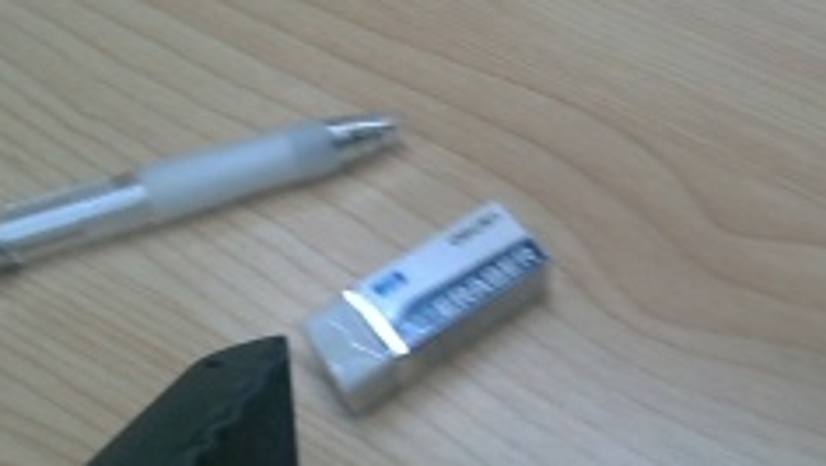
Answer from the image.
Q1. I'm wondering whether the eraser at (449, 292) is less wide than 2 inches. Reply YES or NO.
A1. YES.

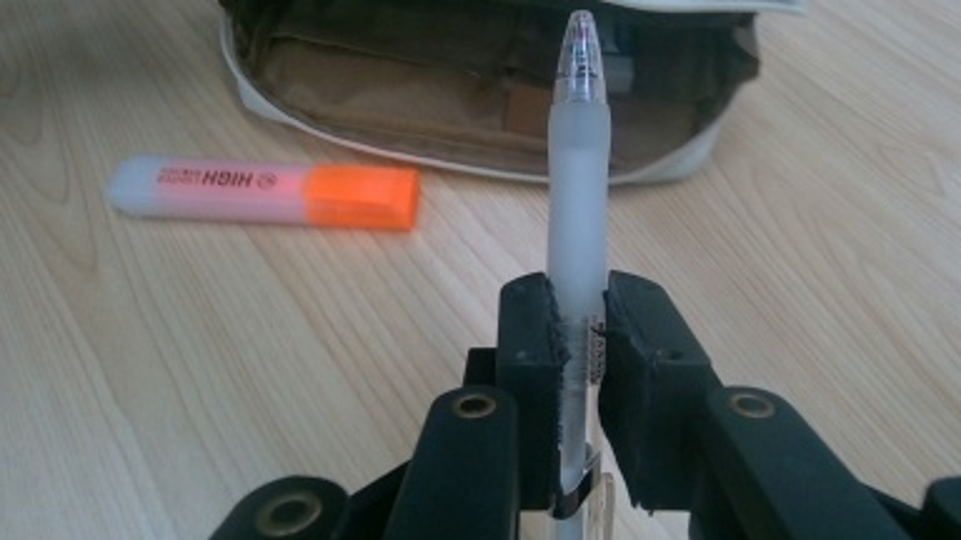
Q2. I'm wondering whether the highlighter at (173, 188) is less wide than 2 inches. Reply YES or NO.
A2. YES.

